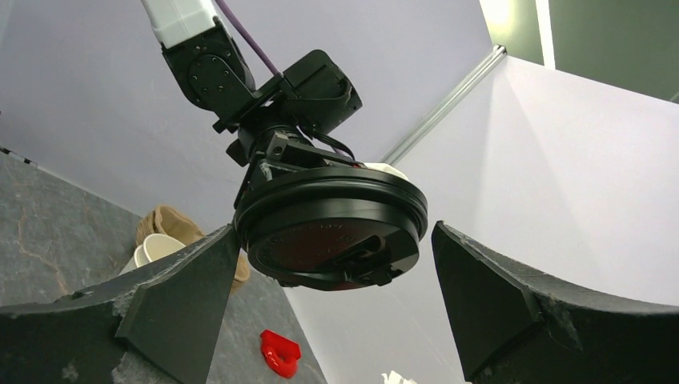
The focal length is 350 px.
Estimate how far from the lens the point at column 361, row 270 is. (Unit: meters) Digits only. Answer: 0.165
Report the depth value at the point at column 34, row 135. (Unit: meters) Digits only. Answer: 0.617
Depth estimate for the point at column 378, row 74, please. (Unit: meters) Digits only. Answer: 0.867
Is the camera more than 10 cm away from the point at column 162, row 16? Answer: yes
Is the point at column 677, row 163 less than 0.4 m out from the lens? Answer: no
